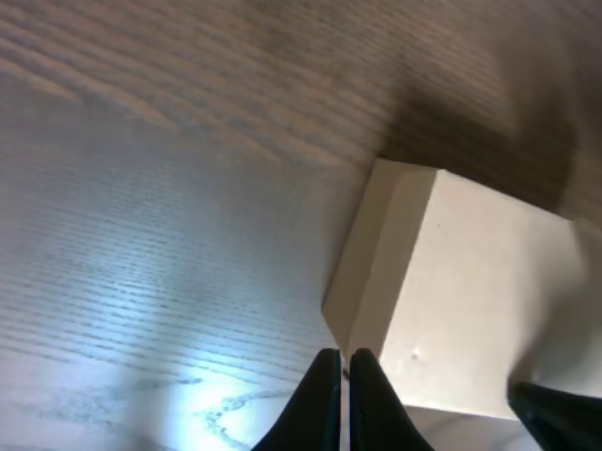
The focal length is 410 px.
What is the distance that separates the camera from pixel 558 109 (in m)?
0.336

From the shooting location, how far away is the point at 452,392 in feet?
0.783

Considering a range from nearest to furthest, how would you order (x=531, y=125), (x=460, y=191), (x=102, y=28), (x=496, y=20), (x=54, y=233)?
(x=460, y=191) < (x=102, y=28) < (x=54, y=233) < (x=496, y=20) < (x=531, y=125)

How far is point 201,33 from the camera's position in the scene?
0.273 meters

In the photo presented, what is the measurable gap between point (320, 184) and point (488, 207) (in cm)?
12.7

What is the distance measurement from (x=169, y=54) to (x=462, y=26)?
0.215 metres

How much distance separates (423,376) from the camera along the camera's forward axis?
0.768ft

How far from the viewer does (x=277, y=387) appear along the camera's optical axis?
1.124ft

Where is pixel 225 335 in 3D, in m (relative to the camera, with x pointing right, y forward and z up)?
(-0.058, 0.324, -0.085)

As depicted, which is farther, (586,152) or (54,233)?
(586,152)

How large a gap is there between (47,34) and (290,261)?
0.211m

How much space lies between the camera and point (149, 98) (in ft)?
0.905

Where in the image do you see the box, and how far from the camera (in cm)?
(503,301), 24.0 cm

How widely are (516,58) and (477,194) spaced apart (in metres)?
0.171

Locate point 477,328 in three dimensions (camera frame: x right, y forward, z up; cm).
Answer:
(10.8, 23.9, -6.4)

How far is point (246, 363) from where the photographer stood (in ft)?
1.090

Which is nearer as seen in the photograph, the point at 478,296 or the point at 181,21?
the point at 478,296

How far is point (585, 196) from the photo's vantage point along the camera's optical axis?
362 millimetres
